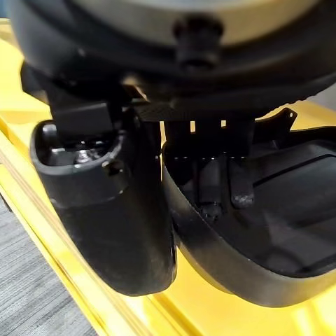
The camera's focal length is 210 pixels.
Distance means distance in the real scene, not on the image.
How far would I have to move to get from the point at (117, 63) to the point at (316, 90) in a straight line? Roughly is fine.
54 mm
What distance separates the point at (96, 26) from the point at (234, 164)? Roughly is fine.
90 mm
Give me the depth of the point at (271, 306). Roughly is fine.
84 mm
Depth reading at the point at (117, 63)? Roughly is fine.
49 mm
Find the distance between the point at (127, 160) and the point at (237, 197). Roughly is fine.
69 mm
